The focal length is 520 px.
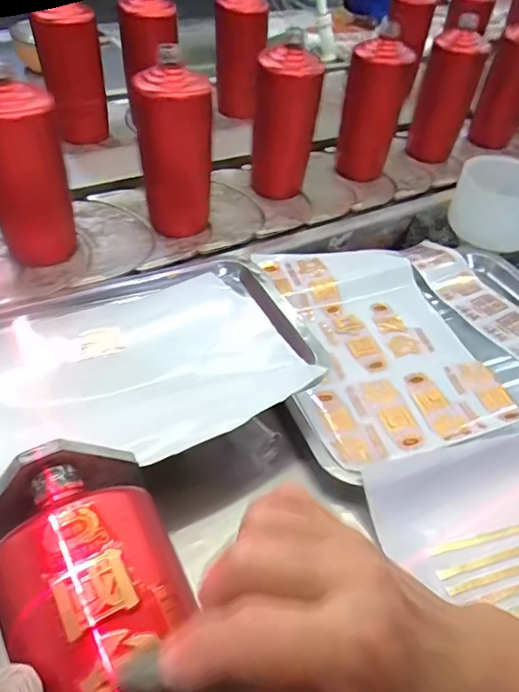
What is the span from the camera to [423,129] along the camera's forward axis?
81.5 centimetres

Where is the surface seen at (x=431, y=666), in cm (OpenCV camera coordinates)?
(6.0, 11.2, 17.8)

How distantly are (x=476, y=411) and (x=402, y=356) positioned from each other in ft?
0.296

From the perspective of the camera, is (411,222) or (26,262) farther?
(411,222)

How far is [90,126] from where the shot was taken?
0.761m

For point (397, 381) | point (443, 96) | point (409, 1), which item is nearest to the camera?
point (397, 381)

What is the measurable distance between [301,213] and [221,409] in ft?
1.251

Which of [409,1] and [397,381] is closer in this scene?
[397,381]

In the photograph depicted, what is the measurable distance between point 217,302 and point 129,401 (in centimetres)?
14.4

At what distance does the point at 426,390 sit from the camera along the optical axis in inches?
19.48

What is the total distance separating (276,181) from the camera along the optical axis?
0.691 m

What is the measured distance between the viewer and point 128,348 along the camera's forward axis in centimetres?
45.0

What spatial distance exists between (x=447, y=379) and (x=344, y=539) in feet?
1.123

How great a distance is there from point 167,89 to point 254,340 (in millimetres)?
280

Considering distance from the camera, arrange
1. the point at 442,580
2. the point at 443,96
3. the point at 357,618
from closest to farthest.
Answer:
the point at 357,618 < the point at 442,580 < the point at 443,96

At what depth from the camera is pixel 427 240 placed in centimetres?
68.1

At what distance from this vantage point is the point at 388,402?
0.479m

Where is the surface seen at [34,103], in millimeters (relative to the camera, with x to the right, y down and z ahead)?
(-204, -220, 475)

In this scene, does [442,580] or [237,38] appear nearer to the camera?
[442,580]

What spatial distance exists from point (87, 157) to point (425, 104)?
1.683 ft

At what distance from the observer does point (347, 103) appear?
0.721 m

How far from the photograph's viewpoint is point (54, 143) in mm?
503

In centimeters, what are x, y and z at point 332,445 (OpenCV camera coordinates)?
(6.1, 8.3, 42.7)
